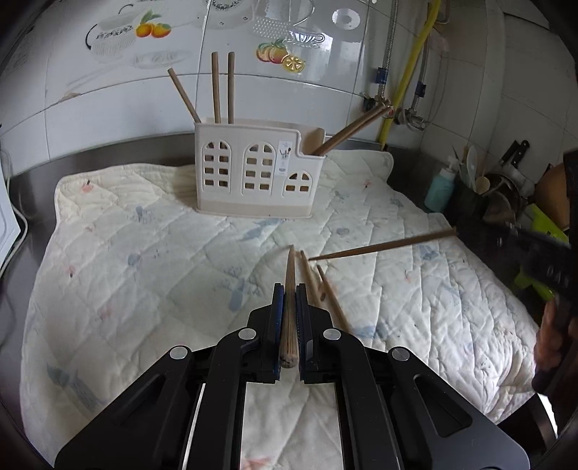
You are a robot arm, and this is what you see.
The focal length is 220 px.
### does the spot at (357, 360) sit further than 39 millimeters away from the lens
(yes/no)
Yes.

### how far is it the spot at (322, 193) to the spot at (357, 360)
Best guess: 41.8 centimeters.

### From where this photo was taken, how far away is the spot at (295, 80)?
Around 36.1 centimeters.

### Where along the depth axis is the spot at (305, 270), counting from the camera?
26.6 centimeters.

